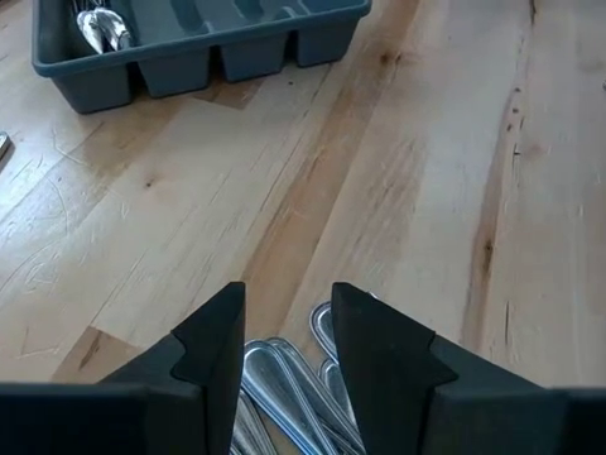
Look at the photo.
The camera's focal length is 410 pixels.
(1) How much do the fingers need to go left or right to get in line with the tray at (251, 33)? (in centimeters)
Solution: Left by 1.1 centimeters
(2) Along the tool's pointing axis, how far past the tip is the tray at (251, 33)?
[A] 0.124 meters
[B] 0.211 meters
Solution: [B]
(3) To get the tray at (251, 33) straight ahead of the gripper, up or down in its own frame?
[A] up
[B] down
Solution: [A]
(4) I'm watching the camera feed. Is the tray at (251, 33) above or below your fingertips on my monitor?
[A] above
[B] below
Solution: [A]
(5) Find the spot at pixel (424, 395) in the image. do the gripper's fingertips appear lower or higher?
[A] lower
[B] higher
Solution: [B]
